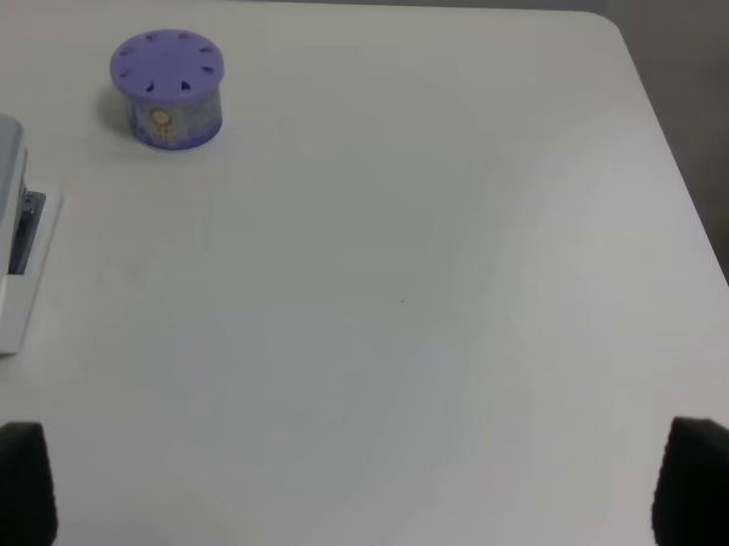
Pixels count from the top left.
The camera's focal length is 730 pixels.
the stapler near (5, 218) distance from fingertips = 33.6 centimeters
